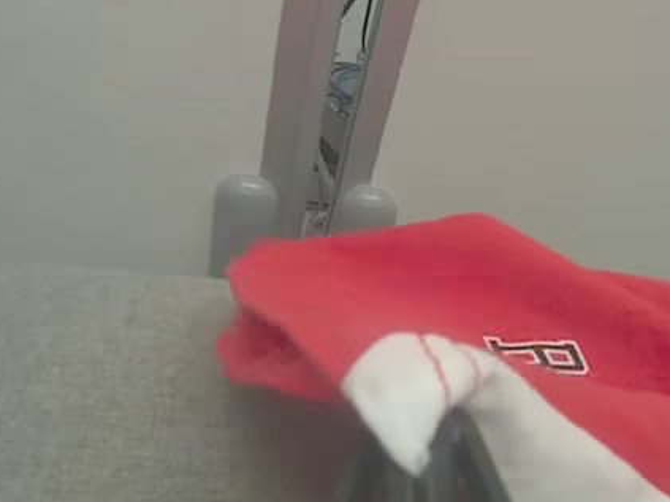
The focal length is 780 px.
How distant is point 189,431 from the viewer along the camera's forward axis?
19.9cm

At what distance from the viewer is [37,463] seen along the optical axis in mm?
182

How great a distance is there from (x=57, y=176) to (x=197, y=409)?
0.32m

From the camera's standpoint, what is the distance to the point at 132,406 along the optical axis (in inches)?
7.97

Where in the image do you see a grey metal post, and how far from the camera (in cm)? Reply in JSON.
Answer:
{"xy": [312, 7], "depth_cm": 43.4}

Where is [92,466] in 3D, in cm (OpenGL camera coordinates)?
(-5.6, -5.0, -18.4)

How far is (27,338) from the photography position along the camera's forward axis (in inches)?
8.57

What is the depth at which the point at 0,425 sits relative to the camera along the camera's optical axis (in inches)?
7.50

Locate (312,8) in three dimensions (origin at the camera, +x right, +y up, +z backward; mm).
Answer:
(-12, 127, -434)

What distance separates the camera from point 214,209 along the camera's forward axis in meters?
0.50

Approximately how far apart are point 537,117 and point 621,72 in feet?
0.18

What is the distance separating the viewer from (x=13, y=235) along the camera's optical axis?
51.4cm

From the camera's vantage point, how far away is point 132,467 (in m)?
0.19
